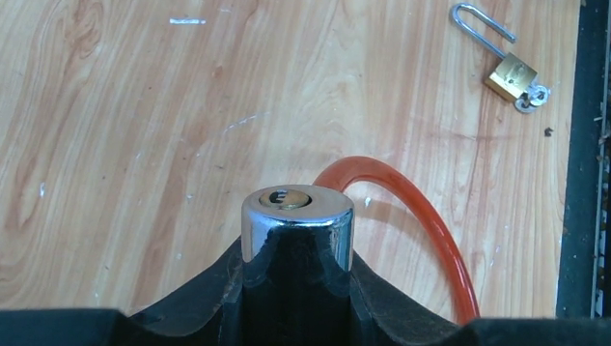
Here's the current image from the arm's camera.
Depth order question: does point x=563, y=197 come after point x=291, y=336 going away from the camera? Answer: yep
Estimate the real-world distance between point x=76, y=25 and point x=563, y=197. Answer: approximately 37.3 centimetres
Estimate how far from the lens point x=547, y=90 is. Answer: approximately 31.0 centimetres
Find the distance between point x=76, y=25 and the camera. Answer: approximately 30.7 centimetres
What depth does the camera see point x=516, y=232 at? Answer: approximately 28.6 centimetres
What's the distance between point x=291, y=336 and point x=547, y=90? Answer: approximately 30.3 centimetres
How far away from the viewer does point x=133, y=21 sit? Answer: approximately 31.0 centimetres
